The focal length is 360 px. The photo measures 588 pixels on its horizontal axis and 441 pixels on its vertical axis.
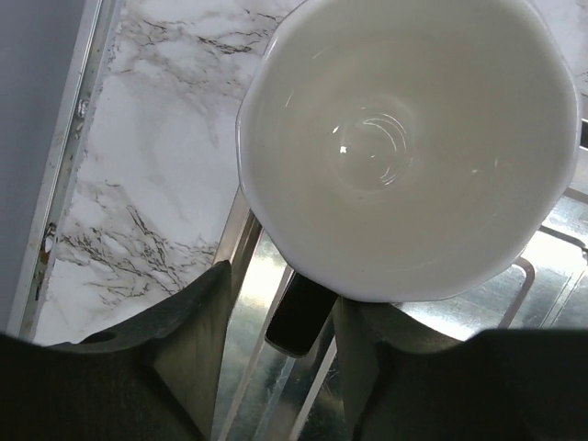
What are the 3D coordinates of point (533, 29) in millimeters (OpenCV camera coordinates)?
(64, -53, 97)

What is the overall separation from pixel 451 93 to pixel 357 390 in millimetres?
95

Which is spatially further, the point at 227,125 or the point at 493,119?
the point at 227,125

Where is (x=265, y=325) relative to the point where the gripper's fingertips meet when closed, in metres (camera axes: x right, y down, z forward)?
(-0.013, 0.044, 0.076)

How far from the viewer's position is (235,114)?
0.669 ft

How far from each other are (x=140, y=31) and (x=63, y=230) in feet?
0.433

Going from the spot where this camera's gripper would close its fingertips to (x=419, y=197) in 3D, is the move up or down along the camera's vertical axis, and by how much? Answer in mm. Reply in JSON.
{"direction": "up", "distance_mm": 28}

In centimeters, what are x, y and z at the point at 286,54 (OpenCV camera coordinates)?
(-0.3, -5.0, 10.4)

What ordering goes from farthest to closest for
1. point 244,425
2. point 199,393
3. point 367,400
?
point 244,425, point 199,393, point 367,400

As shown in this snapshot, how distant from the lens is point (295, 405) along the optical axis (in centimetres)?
23.5

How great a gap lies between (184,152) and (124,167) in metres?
0.040

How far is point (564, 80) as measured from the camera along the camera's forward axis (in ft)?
0.323

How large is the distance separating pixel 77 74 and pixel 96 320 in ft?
0.519

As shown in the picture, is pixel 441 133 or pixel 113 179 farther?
pixel 113 179

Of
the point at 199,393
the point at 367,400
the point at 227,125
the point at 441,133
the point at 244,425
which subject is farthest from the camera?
the point at 244,425

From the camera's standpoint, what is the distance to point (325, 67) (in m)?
0.115

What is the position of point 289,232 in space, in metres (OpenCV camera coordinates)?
(-0.002, 0.002, 0.110)

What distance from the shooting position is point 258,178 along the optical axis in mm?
108

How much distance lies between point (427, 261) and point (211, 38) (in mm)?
168

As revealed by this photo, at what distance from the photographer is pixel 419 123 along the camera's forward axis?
0.426 feet

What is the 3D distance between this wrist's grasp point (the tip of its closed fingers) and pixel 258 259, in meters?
0.071

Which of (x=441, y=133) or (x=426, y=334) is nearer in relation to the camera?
(x=426, y=334)

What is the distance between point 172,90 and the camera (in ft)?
0.676

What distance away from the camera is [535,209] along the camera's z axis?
0.344 feet

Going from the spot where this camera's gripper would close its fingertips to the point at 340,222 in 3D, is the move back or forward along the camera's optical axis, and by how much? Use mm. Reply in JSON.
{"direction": "back", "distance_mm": 26}

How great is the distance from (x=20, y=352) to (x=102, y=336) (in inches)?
1.48

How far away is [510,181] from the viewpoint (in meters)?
0.109
